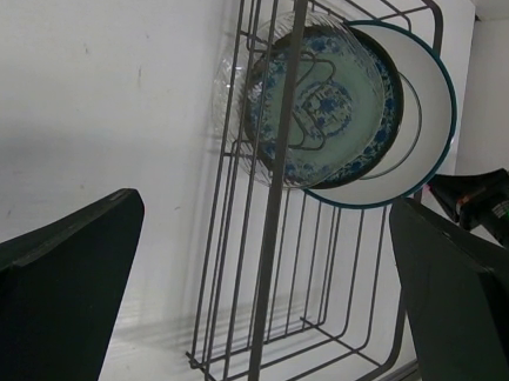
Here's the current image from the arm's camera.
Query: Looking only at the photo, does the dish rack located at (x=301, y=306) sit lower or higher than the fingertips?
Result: Lower
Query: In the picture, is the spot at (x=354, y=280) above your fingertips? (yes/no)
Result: No
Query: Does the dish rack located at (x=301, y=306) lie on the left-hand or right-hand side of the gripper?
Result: Right
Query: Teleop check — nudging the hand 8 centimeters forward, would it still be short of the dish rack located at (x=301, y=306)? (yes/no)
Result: Yes
